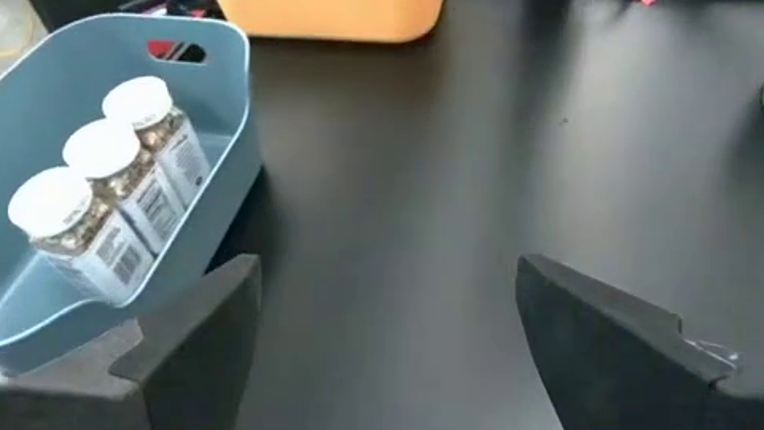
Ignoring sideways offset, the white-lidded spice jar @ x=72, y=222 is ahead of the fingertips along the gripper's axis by 19 centimetres.
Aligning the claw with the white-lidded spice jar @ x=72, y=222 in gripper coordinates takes 18 centimetres left and 7 centimetres down.
